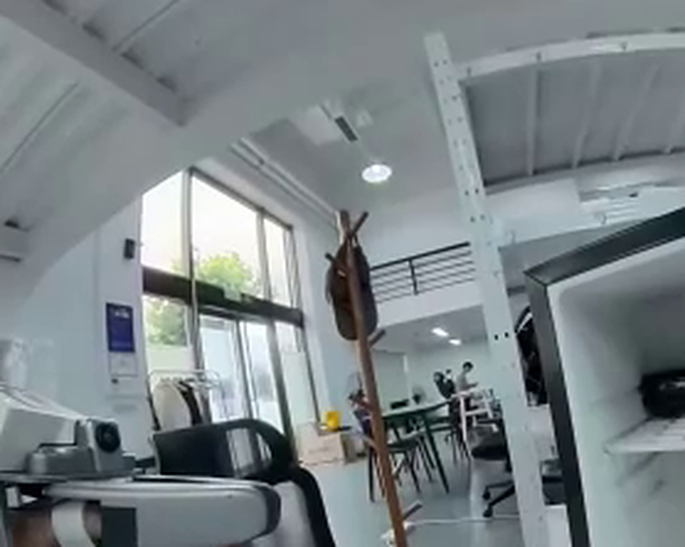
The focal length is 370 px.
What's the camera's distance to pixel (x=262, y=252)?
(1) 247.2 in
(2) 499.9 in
(1) 247.2 in

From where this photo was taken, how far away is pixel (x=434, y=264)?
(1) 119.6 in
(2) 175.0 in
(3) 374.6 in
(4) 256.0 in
(4) 256.0 in

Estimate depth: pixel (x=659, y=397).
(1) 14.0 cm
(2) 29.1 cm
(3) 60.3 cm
(2) 29.1 cm

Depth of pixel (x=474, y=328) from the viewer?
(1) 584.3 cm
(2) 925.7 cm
(1) 584.3 cm

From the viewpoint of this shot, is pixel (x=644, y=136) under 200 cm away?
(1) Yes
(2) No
(1) Yes

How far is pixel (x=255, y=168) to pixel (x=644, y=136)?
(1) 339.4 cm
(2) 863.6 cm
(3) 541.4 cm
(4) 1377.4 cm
(3) 541.4 cm

